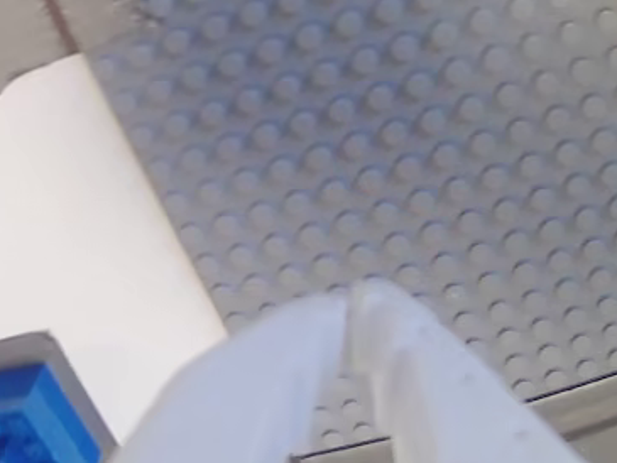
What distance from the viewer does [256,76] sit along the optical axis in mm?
180

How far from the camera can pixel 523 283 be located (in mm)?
198

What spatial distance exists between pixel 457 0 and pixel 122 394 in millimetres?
126

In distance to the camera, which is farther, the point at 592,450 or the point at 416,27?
the point at 592,450

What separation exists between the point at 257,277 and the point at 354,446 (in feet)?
0.184

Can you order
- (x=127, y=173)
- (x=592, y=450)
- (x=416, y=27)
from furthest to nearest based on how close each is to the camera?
(x=592, y=450) → (x=127, y=173) → (x=416, y=27)

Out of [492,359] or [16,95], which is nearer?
[16,95]

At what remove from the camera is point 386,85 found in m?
0.179

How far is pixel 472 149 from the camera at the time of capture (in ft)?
0.602

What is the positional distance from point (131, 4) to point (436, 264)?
0.083 m

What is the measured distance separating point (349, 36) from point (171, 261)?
0.065 metres

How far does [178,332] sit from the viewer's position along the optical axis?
21.4cm

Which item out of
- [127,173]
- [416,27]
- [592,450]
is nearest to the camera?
[416,27]

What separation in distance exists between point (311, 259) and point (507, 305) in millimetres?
45

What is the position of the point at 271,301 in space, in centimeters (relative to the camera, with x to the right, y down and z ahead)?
(-0.8, 1.6, 20.7)

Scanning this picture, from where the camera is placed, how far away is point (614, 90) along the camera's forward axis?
17.6 centimetres

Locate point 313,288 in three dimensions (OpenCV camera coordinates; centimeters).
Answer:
(0.1, 1.2, 20.4)

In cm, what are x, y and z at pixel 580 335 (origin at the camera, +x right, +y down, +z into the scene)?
(6.3, 2.5, 20.5)

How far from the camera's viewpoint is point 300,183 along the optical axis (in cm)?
19.1

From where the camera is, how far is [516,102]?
0.582 feet

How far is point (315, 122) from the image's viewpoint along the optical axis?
0.183 meters
